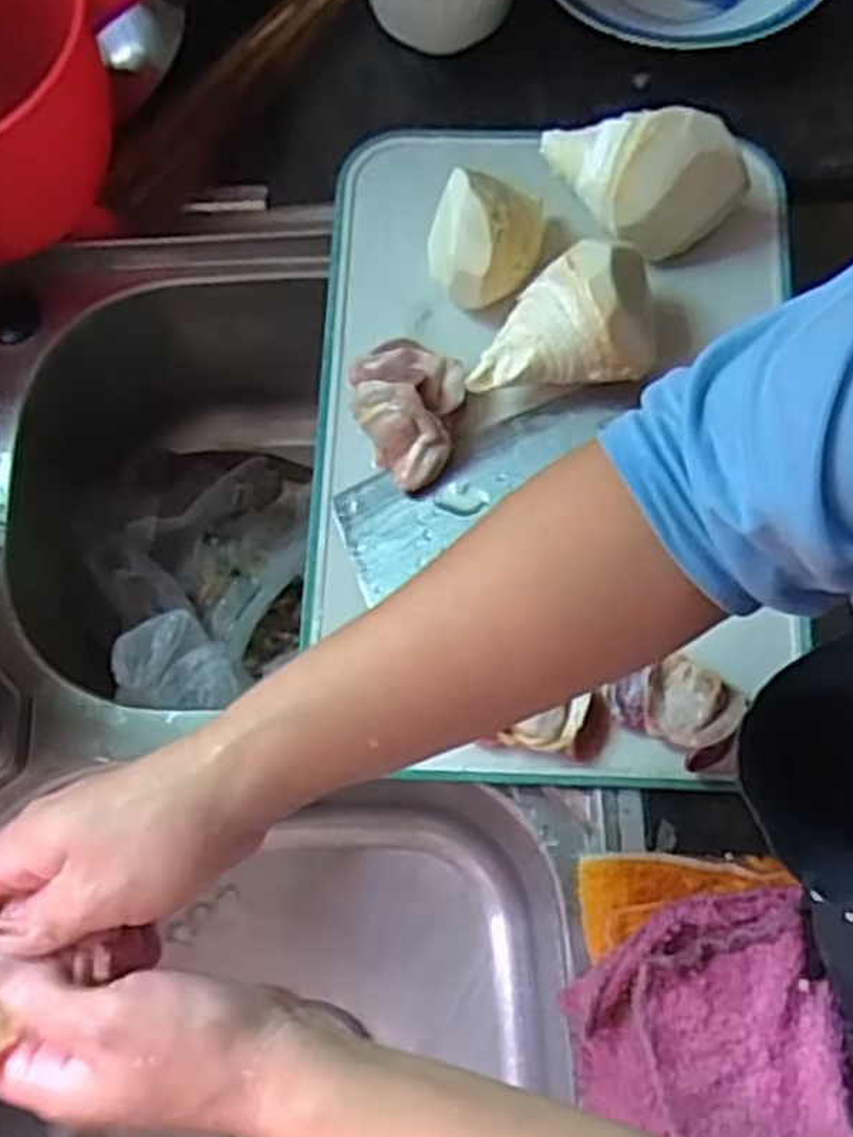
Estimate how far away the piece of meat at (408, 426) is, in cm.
54.0
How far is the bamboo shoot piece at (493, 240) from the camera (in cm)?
54.3
